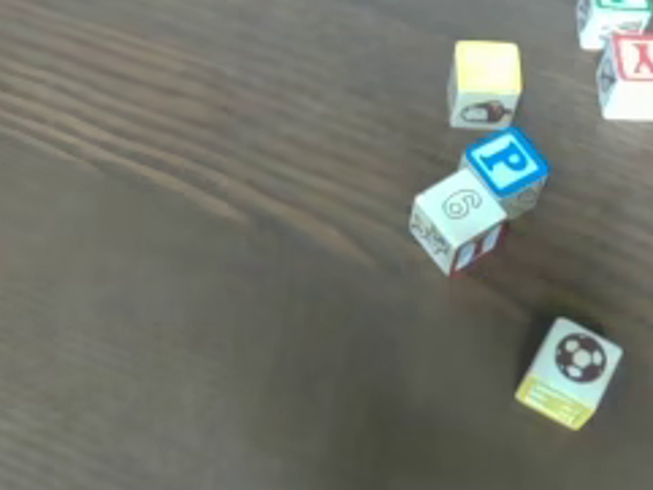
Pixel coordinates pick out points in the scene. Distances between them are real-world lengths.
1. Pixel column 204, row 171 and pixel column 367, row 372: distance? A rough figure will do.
5in
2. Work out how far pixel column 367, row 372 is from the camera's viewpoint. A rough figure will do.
15in
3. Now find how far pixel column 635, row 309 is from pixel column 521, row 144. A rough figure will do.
4in
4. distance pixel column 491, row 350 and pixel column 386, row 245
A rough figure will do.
3in
